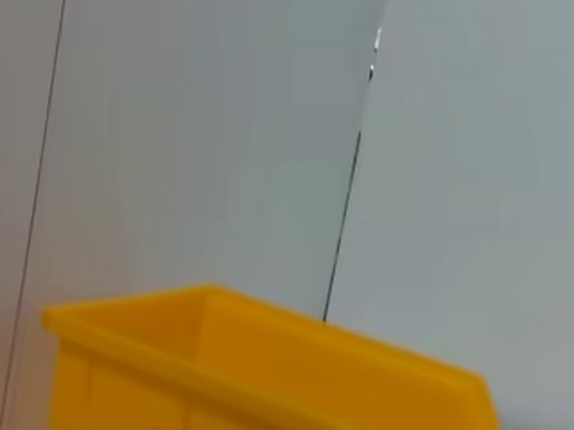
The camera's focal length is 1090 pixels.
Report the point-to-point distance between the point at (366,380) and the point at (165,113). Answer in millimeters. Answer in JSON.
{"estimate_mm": 205}
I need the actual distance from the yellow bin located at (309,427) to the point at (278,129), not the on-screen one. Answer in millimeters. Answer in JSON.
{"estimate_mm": 378}
